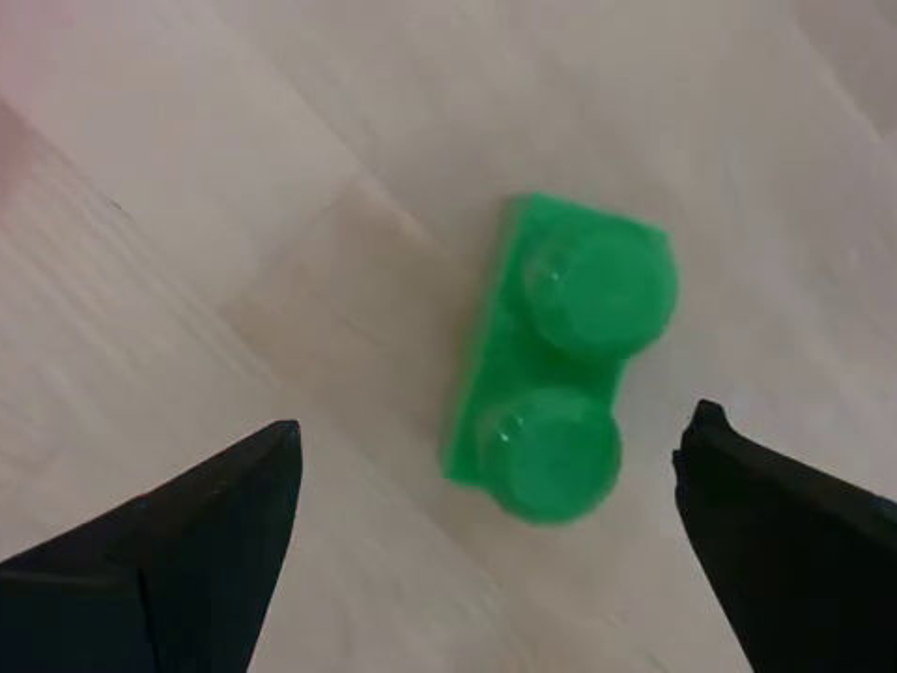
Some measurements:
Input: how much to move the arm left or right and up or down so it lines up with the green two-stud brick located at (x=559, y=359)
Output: Shift 15 millimeters to the right and 12 millimeters up.
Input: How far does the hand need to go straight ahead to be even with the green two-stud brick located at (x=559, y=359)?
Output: 11 millimeters from the fingertips.
